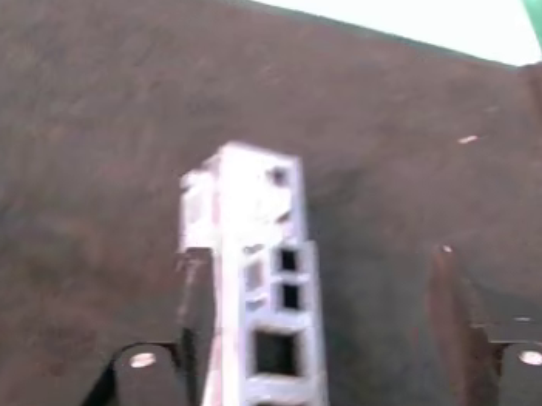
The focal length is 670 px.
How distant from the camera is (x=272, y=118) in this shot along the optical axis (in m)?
0.25

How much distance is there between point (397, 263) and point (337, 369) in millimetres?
52

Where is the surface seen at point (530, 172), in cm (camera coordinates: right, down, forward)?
(11.7, -1.4, 30.4)

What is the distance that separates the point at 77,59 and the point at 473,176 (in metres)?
0.17

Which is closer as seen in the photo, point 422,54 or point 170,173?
point 170,173

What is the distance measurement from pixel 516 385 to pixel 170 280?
0.12 m

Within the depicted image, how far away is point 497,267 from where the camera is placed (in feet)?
0.88

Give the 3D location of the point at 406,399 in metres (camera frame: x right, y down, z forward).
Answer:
(0.046, 0.066, 0.221)

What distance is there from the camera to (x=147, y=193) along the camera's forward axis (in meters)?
0.21

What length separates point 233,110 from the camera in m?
0.25

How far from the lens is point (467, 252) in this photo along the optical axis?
0.868 feet

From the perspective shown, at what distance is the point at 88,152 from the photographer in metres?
0.21

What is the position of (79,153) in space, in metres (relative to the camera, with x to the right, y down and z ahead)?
(-0.059, -0.015, 0.211)

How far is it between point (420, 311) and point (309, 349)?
78 millimetres

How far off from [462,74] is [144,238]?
18.0cm

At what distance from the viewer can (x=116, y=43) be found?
237 millimetres

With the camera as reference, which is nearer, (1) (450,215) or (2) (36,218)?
(2) (36,218)

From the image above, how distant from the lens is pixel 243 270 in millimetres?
183

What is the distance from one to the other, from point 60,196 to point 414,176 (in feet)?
0.46

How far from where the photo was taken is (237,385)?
16.2 cm

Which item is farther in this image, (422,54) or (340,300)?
(422,54)
